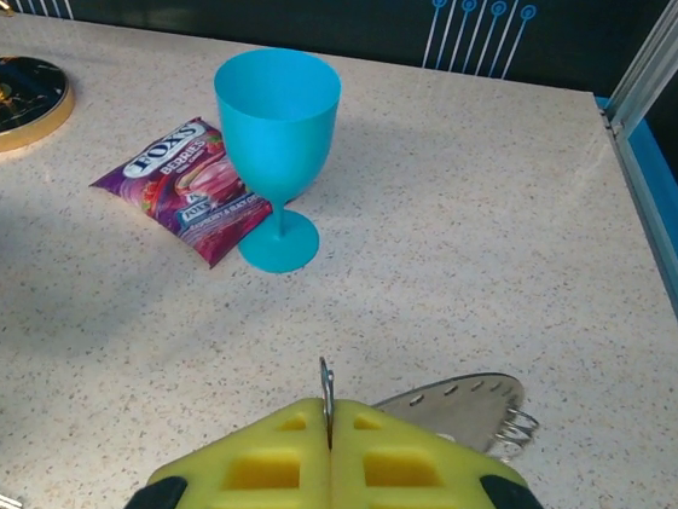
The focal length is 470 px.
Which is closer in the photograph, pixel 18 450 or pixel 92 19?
pixel 18 450

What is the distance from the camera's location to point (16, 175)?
1.499ft

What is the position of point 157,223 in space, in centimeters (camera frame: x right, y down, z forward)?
(-17.0, -2.9, 43.7)

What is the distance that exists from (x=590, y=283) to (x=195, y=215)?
36.5 centimetres

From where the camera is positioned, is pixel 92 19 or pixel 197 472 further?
pixel 92 19

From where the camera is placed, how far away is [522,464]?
13.20 inches

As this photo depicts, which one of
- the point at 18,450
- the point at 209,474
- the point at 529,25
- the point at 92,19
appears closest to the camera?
the point at 209,474

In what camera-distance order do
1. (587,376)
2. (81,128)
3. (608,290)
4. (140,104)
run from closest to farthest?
(587,376), (608,290), (81,128), (140,104)

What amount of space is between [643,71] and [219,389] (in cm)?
62.9

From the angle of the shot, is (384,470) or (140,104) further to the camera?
(140,104)

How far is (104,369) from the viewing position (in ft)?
1.140

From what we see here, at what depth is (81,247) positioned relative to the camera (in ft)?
1.354

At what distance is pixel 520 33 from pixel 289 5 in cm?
30.1

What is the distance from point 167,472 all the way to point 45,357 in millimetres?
349

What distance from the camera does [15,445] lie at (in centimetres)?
30.9

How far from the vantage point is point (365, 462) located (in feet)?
0.229

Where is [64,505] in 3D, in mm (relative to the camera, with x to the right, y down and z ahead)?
(-173, 158, 291)

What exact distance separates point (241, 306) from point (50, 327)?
0.490 feet

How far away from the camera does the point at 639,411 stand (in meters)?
0.369

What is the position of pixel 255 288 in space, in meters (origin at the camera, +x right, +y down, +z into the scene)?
(-0.072, 0.029, 0.404)

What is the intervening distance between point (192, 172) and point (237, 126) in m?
0.161

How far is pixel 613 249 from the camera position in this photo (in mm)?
470

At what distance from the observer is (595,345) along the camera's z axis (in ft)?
1.316
